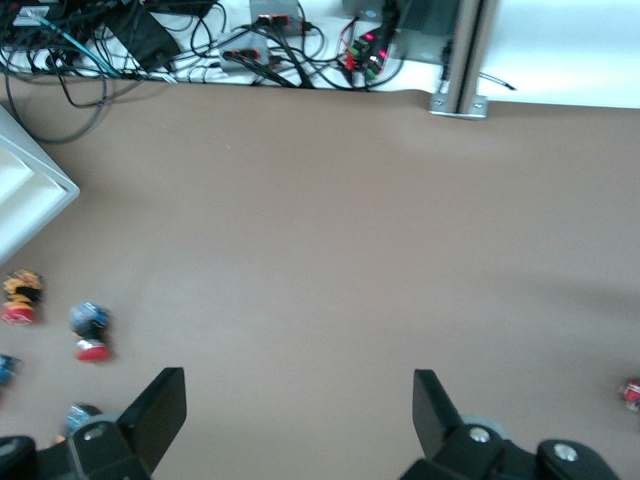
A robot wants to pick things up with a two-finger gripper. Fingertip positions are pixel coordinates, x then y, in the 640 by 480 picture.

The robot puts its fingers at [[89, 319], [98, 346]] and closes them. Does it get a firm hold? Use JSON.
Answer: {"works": false, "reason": "too_narrow"}

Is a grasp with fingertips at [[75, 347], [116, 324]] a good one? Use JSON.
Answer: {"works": true}

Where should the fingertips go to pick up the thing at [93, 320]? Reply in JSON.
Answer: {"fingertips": [[88, 365], [101, 302]]}

